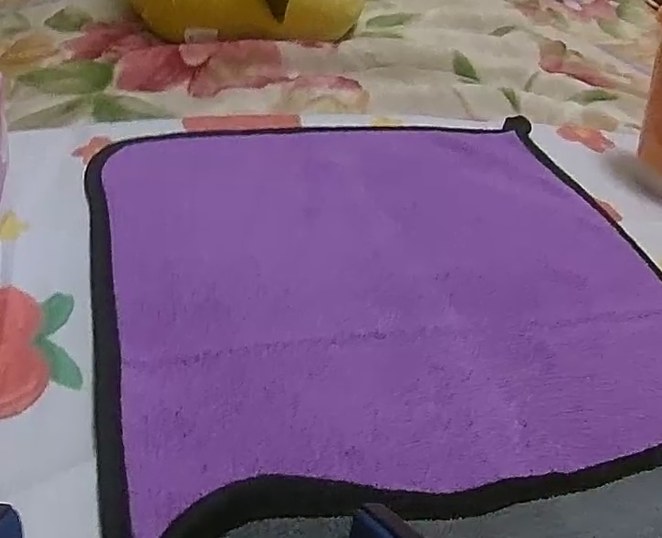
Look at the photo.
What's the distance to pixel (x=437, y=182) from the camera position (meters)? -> about 0.383 meters
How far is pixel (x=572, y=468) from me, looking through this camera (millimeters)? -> about 225 millimeters
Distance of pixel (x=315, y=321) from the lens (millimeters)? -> about 269 millimeters
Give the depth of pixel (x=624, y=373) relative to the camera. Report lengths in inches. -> about 10.7 inches
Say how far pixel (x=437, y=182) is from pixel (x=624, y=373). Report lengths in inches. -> about 6.2 inches
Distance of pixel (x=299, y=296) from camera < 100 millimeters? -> nope
